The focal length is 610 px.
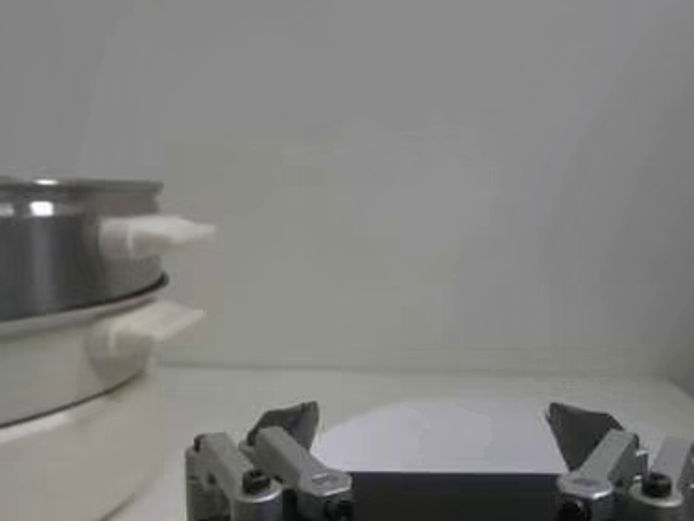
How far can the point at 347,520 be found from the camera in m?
0.146

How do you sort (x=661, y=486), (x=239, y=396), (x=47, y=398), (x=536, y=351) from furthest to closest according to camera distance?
(x=536, y=351) → (x=239, y=396) → (x=47, y=398) → (x=661, y=486)

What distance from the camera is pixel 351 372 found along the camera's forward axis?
72.9 centimetres

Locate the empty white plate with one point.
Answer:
[438,438]

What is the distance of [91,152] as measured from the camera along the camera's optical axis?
73.3 cm

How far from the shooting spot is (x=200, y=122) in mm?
715

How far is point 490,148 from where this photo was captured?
68.4 centimetres

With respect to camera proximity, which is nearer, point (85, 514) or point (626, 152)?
point (85, 514)

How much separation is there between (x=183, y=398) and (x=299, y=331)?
0.156 meters

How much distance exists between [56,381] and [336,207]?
15.87 inches

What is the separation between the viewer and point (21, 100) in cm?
73.3

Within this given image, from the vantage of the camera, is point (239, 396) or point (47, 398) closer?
point (47, 398)

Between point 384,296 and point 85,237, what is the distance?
1.337 ft

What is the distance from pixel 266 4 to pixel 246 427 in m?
0.454

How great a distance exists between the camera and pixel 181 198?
729 millimetres

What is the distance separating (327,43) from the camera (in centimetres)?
68.6

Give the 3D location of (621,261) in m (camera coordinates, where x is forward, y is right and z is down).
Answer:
(0.687, 0.325, 0.001)

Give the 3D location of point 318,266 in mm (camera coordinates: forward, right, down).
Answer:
(723, -32, 8)
